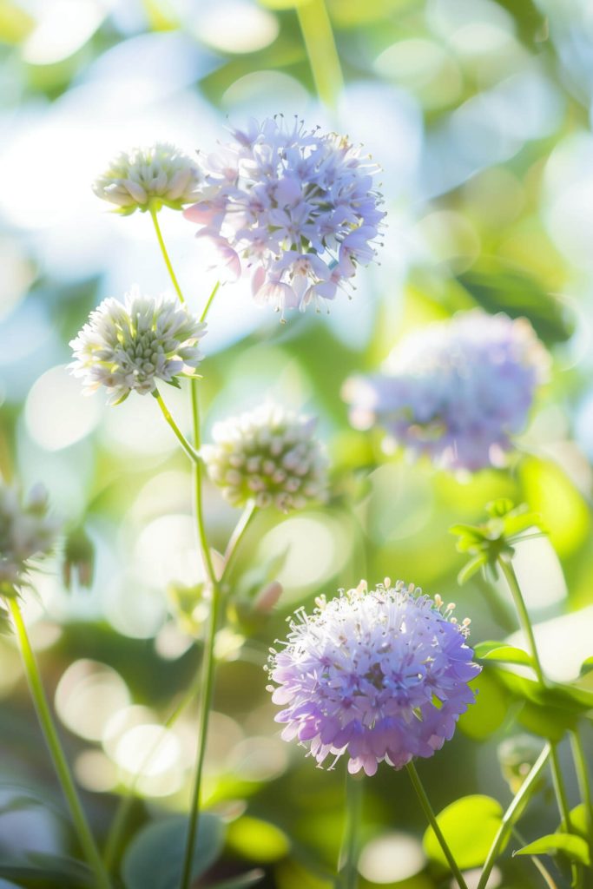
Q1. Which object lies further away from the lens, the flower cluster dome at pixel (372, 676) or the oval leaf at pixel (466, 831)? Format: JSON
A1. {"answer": "oval leaf"}

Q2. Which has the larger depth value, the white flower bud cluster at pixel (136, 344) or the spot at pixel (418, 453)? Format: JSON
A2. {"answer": "spot at pixel (418, 453)"}

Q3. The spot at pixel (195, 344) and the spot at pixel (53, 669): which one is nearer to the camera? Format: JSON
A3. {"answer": "spot at pixel (195, 344)"}

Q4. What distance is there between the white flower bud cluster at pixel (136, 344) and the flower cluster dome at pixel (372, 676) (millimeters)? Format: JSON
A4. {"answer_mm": 75}

